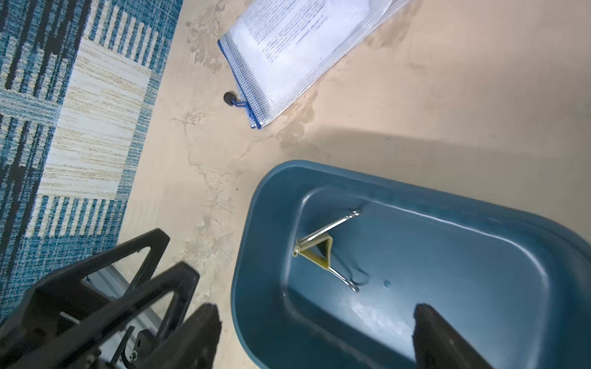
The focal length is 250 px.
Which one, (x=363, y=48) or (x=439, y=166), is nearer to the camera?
(x=439, y=166)

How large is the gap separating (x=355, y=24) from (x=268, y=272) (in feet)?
0.863

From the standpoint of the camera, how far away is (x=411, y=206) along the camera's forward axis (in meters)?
0.219

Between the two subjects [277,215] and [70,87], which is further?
[70,87]

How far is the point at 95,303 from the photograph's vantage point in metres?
0.203

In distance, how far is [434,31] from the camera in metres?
0.225

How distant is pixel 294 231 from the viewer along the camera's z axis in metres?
0.278

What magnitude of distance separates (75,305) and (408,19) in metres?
0.356

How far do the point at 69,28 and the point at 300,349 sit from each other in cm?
54.9

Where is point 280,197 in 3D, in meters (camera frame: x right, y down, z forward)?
(-0.014, 0.011, 0.253)

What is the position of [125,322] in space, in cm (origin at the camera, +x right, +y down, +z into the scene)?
(-8.2, 6.3, 13.4)

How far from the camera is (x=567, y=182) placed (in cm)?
16.5

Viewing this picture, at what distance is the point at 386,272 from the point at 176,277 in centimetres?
16.8

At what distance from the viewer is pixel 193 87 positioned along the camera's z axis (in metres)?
0.423

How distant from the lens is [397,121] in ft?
0.775

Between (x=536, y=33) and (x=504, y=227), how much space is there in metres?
0.145

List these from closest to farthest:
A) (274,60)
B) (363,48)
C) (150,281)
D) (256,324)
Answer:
(150,281) < (256,324) < (363,48) < (274,60)

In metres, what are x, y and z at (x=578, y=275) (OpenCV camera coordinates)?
(0.163, 0.049, 0.135)

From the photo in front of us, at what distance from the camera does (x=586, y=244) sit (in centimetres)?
11.4

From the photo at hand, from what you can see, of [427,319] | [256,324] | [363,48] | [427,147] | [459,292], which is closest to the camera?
[427,319]

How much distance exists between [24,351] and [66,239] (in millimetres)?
454

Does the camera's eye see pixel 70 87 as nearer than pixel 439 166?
No

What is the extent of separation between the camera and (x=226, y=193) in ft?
1.161
